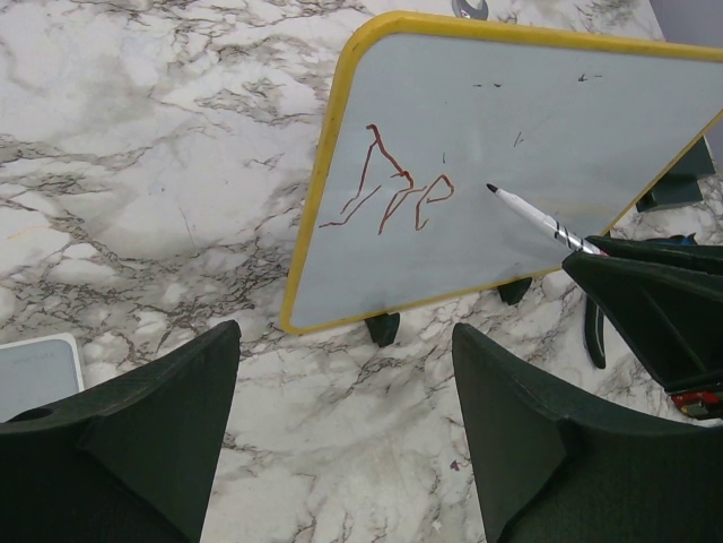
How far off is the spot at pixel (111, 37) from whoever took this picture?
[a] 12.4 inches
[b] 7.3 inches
a
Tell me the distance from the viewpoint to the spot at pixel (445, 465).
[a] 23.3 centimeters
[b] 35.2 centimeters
b
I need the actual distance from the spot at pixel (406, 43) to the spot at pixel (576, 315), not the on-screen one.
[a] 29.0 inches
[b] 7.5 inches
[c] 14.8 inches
c
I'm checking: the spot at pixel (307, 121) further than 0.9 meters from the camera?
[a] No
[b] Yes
a
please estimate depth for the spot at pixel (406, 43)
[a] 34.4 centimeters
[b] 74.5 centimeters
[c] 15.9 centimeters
c
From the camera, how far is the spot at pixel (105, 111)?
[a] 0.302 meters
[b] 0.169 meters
a
